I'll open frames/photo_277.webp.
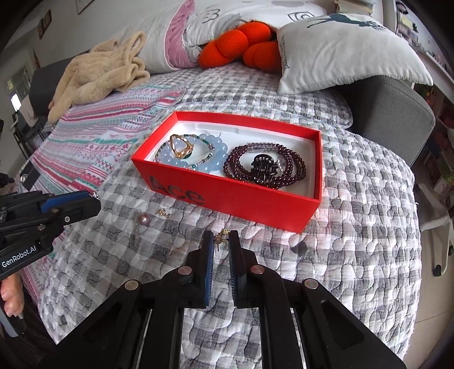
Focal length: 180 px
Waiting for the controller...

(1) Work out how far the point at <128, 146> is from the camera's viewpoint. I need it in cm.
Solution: 33.2 cm.
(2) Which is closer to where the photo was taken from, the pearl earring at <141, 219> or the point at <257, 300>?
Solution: The point at <257, 300>.
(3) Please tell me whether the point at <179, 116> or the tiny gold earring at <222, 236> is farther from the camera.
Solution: The point at <179, 116>.
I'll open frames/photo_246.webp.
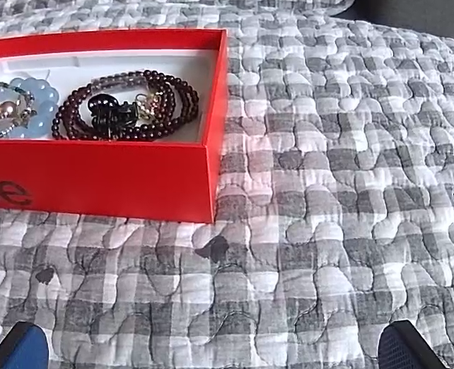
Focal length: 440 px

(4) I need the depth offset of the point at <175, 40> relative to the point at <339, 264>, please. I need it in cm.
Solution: 3.6 cm.
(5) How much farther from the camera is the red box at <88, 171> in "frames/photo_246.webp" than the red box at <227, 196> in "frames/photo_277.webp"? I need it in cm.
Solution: 5.0 cm.
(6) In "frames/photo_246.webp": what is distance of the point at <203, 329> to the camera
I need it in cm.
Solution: 18.7 cm.
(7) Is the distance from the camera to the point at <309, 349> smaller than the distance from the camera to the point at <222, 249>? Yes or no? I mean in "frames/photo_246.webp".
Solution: Yes.
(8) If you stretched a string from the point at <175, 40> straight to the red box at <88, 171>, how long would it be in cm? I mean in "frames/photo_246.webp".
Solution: 9.6 cm.
